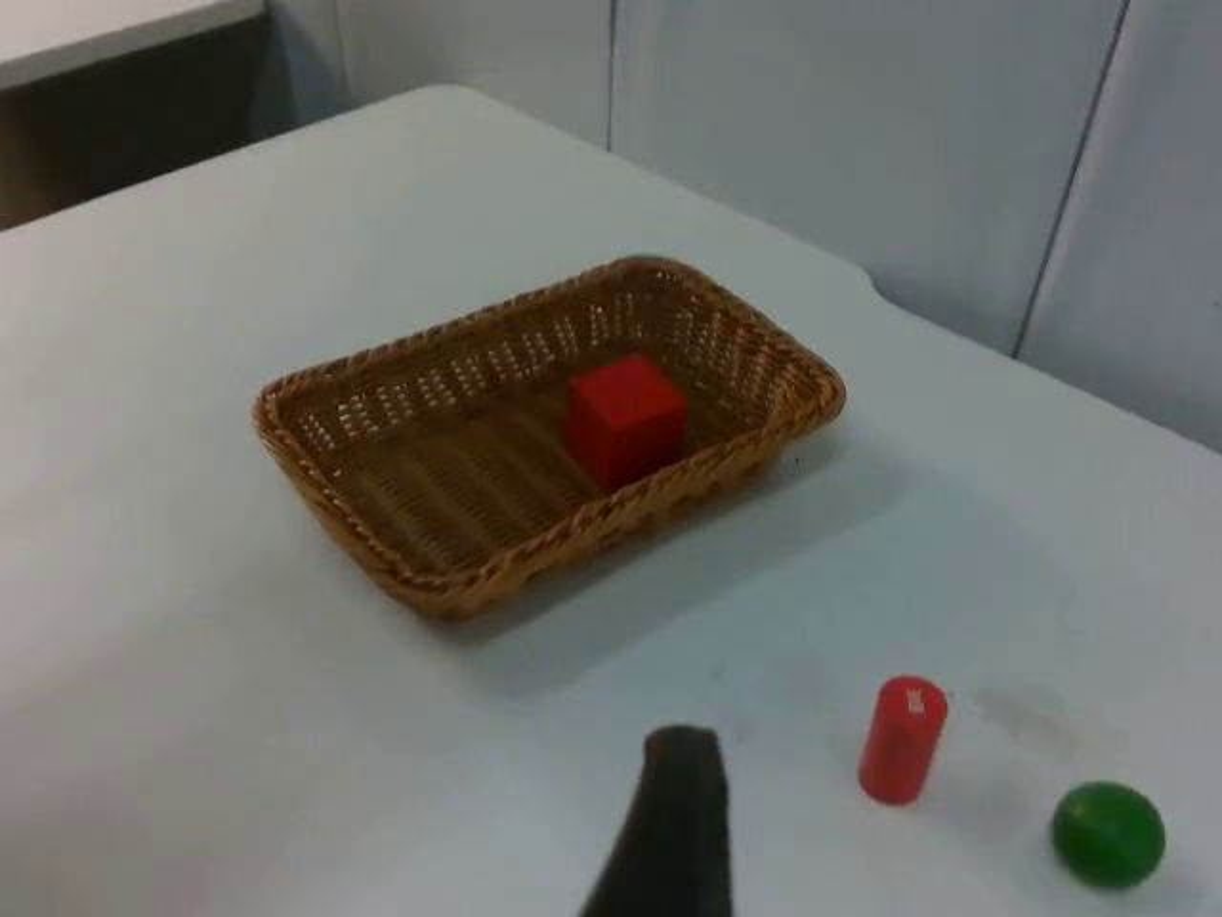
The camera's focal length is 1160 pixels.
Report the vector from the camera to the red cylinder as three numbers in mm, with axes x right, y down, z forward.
(127, 95, 493)
